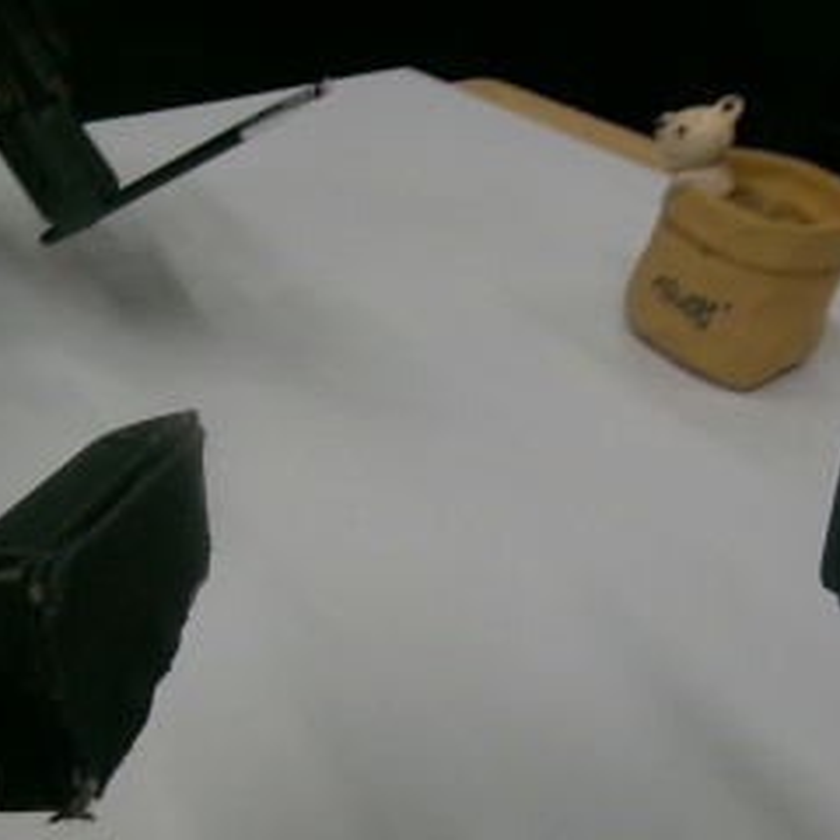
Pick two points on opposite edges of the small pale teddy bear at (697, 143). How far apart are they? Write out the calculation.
Real size ≈ 2.9 cm
Opposite edges: (695, 182), (700, 105)
Size in pixels = sqrt((700 - 695)^2 + (182 - 105)^2) = 77 px
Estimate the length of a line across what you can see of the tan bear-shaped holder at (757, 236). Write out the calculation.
Real size ≈ 9.9 cm
Opposite edges: (681, 363), (772, 155)
Size in pixels = sqrt((772 - 681)^2 + (363 - 155)^2) = 227 px
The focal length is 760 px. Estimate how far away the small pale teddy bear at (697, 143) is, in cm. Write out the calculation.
Depth = focal length * real size / size in pixels = 760 * 2.9 / 77 = 28.6 cm
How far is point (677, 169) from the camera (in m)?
0.301
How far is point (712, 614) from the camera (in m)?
0.234
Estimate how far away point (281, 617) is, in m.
0.228
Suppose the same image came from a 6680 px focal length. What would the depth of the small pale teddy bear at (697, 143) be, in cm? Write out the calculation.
Depth = focal length * real size / size in pixels = 6680 * 2.9 / 77 = 251.6 cm
